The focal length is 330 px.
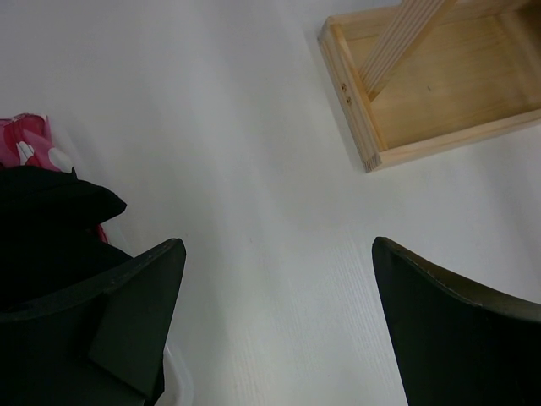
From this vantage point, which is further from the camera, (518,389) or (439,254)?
(439,254)

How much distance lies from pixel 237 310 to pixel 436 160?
1.253 ft

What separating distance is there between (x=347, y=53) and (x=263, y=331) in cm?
40.6

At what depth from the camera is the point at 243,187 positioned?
464 millimetres

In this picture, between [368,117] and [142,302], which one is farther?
[368,117]

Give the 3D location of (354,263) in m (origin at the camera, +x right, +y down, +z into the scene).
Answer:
(0.112, 0.085, 0.465)

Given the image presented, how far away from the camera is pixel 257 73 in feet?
1.66

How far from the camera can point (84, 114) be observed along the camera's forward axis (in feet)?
1.48

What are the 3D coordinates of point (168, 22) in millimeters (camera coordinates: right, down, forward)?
(-162, -276, 500)

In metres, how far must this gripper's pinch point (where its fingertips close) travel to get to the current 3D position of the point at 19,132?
0.30

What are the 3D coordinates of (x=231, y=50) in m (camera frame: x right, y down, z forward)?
(-0.067, -0.236, 0.506)

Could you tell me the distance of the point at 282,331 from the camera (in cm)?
43.1

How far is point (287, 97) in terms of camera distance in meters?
0.50

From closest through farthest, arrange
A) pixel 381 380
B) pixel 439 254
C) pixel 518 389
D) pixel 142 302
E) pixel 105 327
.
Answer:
pixel 518 389
pixel 105 327
pixel 142 302
pixel 381 380
pixel 439 254

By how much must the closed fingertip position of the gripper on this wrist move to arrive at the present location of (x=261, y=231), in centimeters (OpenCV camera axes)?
(-1.9, 1.9, 30.5)

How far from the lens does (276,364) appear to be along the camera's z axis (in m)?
0.42

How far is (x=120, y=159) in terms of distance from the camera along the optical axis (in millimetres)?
445

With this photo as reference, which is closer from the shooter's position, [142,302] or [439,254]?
[142,302]

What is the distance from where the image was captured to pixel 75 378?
7.3 cm

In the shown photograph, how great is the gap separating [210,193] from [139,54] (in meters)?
0.23

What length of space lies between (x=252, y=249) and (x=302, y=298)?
0.09 m

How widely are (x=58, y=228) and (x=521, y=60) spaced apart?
753 mm

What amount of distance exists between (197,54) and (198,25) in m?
0.05

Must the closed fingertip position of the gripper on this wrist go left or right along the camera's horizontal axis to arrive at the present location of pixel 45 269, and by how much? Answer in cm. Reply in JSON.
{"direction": "left", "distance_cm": 17.4}

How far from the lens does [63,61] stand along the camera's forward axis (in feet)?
1.51

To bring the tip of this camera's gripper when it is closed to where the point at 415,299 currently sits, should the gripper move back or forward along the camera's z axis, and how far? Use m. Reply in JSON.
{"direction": "back", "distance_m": 0.047}

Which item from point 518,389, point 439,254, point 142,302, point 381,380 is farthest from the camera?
point 439,254
